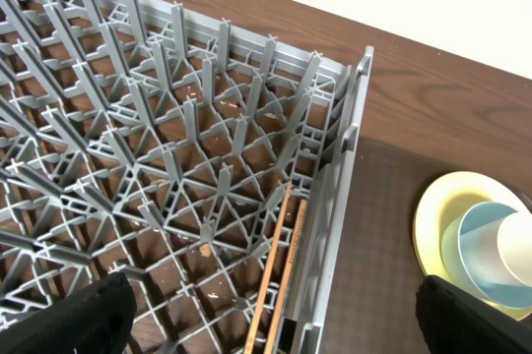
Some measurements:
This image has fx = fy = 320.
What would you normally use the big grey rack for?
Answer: Drying dishes
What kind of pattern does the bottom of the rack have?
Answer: A crisscross grid
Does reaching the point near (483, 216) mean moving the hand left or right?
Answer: Right.
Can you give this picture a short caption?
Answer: Dish rack beside stacked tableware
